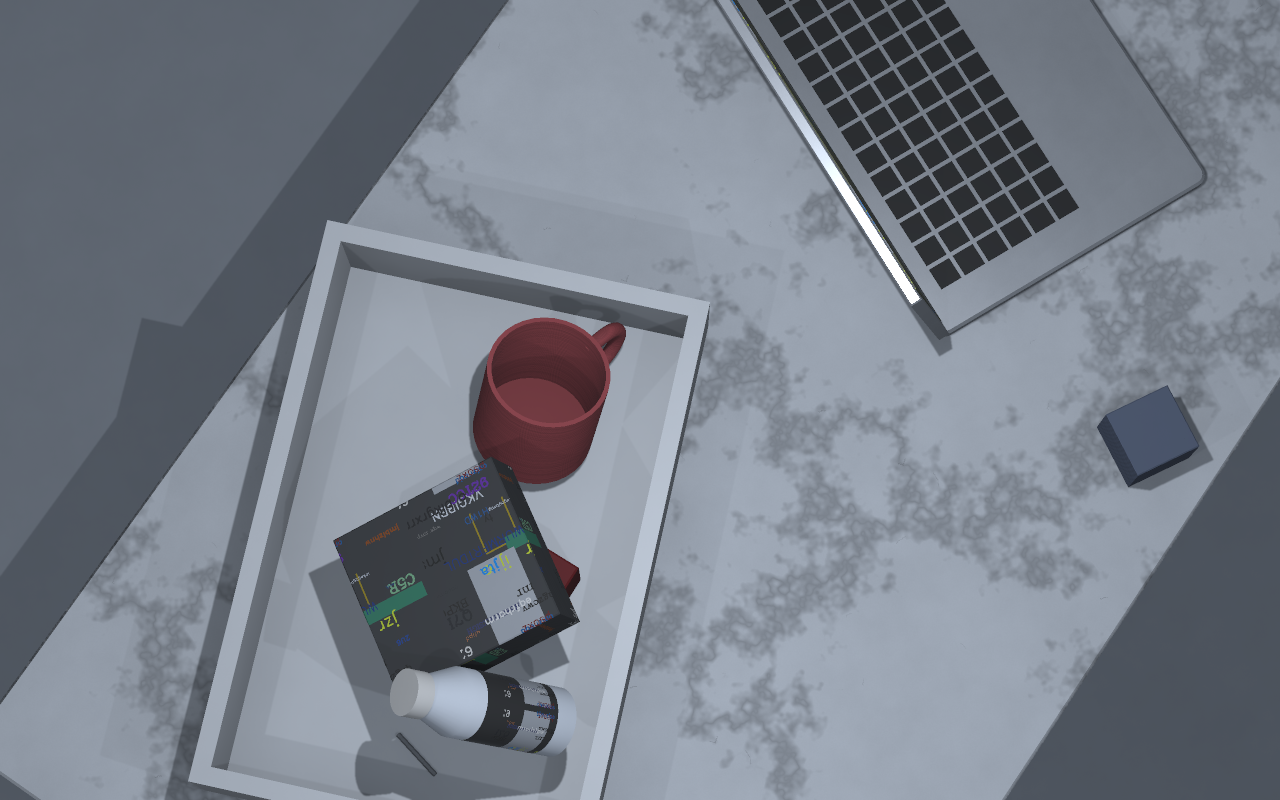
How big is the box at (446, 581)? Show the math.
Real span ≈ 12.4 cm
Edge pixels: (366, 617), (543, 539)
Apparent span = √((543 − 366)² + (617 − 539)²) = 193 px
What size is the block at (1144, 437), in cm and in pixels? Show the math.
Real span ≈ 5.5 cm
Edge pixels: (1111, 454), (1184, 417)
Apparent span = √((1184 − 1111)² + (454 − 417)²) = 82 px
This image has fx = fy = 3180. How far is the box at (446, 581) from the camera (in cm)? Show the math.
Depth = focal length × real span ÷ apparent span = 3180 × 12.4 ÷ 193 = 204.3 cm
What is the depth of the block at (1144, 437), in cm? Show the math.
Depth = focal length × real span ÷ apparent span = 3180 × 5.5 ÷ 82 = 213.3 cm
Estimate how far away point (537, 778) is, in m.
2.108
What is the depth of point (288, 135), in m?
3.054
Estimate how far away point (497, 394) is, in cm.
205.5
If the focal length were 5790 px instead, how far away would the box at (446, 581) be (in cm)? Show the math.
Depth = focal length × real span ÷ apparent span = 5790 × 12.4 ÷ 193 = 372.0 cm
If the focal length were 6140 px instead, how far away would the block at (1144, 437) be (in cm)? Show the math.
Depth = focal length × real span ÷ apparent span = 6140 × 5.5 ÷ 82 = 411.8 cm
